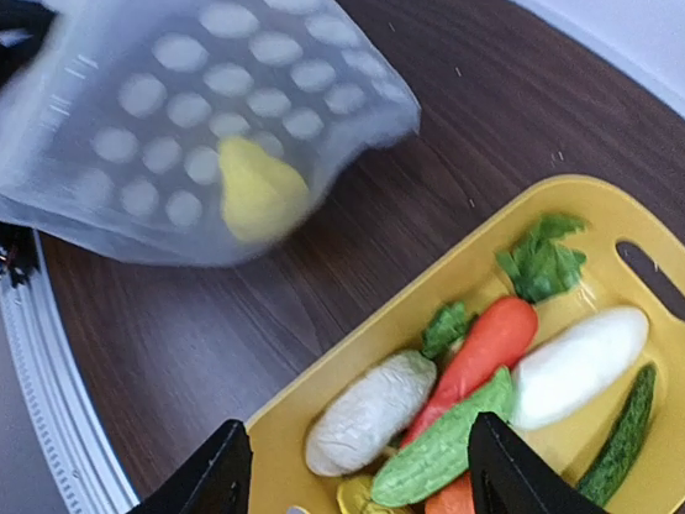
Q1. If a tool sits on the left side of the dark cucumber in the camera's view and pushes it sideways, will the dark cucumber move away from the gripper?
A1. Yes.

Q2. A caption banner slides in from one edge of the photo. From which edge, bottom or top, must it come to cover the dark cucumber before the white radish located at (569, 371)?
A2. Bottom.

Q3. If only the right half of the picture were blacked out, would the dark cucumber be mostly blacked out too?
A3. Yes.

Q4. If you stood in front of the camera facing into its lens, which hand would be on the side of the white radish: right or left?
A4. Left.

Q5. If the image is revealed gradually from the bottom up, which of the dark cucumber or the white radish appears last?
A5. The white radish.

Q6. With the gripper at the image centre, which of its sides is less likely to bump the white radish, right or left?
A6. Left.

